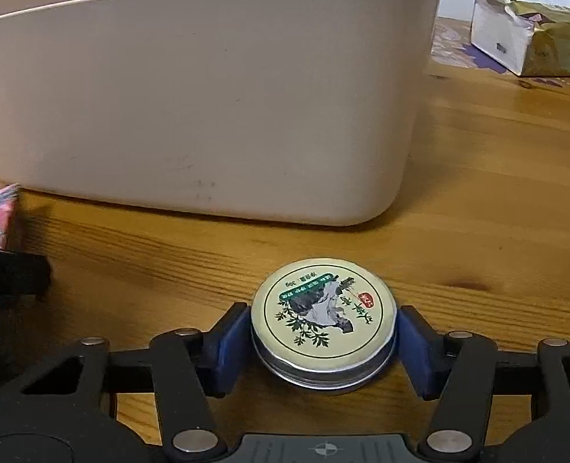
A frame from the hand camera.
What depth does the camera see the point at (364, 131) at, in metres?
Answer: 0.162 m.
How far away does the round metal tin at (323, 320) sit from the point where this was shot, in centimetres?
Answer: I'd say 13.2 cm.
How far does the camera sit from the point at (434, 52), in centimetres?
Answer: 39.9 cm or so.
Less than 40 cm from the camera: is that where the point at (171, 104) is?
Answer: Yes.
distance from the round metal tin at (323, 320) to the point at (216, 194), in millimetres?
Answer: Best guess: 90 mm.
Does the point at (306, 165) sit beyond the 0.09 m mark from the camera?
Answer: Yes.
